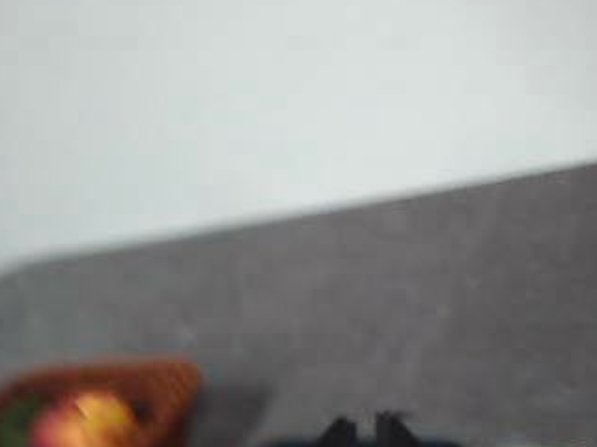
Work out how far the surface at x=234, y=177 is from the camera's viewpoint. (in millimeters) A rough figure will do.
898
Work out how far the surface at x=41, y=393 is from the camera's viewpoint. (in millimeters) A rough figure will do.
670
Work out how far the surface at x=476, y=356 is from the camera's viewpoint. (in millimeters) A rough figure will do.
562
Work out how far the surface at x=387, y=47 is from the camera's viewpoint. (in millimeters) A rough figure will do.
744
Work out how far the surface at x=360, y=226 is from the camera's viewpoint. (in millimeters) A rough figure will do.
805
